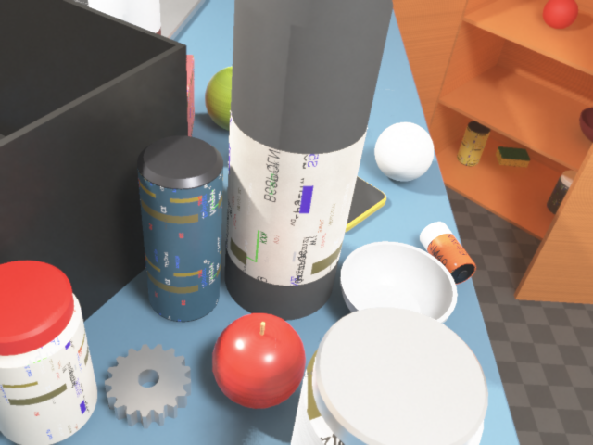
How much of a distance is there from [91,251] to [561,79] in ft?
5.288

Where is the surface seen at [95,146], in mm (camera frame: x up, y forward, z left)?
(47, 372, 123)

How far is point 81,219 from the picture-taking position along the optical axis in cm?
38.9

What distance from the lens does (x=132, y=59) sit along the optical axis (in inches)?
17.25

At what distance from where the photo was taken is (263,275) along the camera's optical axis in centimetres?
43.0

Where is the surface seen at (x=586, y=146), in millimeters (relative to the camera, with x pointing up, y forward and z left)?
(191, 1524, -725)

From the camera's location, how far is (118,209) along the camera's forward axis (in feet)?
1.379

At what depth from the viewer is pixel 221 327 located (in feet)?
1.477

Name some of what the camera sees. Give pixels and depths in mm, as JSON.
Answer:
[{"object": "gear", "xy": [152, 398], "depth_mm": 386}, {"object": "battery", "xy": [447, 251], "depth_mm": 501}, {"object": "ball", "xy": [404, 151], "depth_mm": 566}, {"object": "bowl", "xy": [397, 280], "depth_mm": 495}]

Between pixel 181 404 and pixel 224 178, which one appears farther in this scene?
pixel 224 178

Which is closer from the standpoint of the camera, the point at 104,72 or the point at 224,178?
the point at 104,72

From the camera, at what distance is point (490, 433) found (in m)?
0.409

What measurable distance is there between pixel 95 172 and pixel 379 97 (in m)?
0.424

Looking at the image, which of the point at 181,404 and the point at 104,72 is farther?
the point at 104,72

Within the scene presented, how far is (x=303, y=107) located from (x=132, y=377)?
207 millimetres

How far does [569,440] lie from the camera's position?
117.3cm

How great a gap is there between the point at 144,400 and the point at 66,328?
0.084 m

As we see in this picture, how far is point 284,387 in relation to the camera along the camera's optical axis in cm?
37.7
